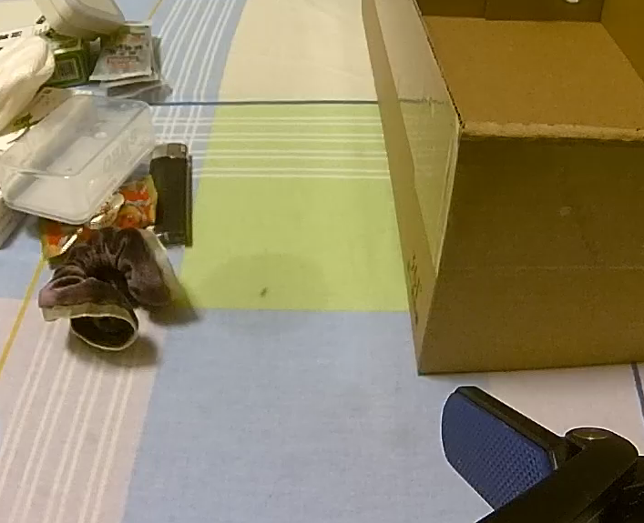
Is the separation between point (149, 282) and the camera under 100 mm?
no
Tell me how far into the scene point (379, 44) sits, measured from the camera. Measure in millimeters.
393
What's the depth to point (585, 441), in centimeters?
9.1
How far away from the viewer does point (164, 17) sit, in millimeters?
517
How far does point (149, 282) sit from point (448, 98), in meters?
0.152
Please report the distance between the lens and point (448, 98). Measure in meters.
0.211
